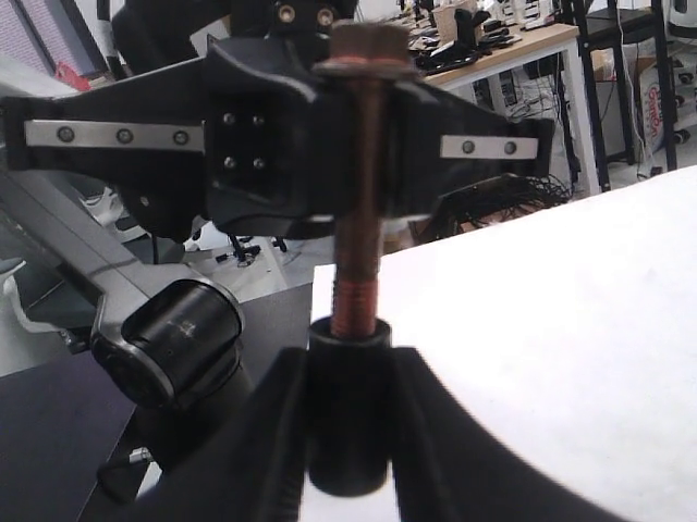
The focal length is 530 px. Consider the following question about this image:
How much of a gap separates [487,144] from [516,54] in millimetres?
1619

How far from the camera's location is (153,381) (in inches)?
15.17

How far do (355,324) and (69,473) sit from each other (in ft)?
1.859

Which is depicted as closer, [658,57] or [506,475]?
[506,475]

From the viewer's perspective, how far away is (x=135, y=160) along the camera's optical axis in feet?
0.511

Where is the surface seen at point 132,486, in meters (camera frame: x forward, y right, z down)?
(0.489, -0.198, 0.229)

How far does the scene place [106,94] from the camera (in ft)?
0.489

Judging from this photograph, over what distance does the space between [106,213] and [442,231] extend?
4.827 ft

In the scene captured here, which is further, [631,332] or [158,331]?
[631,332]

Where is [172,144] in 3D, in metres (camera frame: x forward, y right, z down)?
(0.155, -0.051, -0.027)

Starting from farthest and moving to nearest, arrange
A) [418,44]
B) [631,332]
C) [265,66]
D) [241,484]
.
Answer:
1. [418,44]
2. [631,332]
3. [265,66]
4. [241,484]

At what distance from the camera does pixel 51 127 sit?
142 mm

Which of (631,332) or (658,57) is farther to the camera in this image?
(658,57)

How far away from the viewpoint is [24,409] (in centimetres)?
68.7

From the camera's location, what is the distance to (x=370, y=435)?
4.15 inches

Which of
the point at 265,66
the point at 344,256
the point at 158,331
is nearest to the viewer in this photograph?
the point at 344,256

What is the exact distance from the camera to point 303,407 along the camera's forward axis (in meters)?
0.100

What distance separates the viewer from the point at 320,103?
0.090 meters

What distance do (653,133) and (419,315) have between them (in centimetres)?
208.6

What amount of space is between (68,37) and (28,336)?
2987 mm

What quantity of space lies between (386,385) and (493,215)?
1.906 metres

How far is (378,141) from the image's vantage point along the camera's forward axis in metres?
0.095

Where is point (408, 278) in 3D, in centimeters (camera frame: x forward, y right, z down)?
(65.8, 7.3, 5.3)
